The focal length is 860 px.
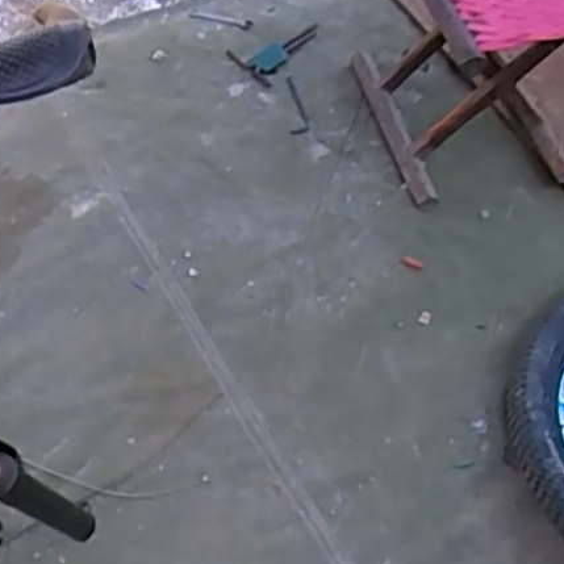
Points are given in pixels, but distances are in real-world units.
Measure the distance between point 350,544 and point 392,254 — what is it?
388 mm

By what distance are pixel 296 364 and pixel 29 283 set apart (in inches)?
14.69

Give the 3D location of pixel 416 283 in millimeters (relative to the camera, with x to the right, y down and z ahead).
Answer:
(177, 2, 1147)

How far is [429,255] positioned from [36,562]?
625mm

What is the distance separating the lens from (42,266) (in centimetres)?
116.0

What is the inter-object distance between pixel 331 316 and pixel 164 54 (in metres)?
0.560

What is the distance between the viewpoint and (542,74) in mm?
1265

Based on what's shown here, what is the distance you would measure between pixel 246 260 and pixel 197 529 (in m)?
0.364

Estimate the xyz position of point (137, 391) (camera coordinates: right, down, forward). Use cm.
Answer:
(-17.9, 13.5, 106.1)

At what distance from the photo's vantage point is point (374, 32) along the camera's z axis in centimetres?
136.1

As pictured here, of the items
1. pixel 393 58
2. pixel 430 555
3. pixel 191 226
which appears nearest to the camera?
pixel 430 555

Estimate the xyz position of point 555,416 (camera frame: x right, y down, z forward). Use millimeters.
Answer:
(315, 154, 1009)

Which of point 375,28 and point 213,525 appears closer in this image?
point 213,525

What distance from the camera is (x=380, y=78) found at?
1.317 m

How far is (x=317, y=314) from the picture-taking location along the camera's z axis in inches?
44.48

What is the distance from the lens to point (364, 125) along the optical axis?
1.293 m

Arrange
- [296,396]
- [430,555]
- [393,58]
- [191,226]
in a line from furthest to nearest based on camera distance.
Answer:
[393,58] > [191,226] > [296,396] > [430,555]

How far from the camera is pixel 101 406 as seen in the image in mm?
1048

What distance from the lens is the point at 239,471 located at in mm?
1018

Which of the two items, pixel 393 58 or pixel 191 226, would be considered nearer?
pixel 191 226

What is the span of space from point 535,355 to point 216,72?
0.652m

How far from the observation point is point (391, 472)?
1019 mm

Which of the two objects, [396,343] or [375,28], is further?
[375,28]
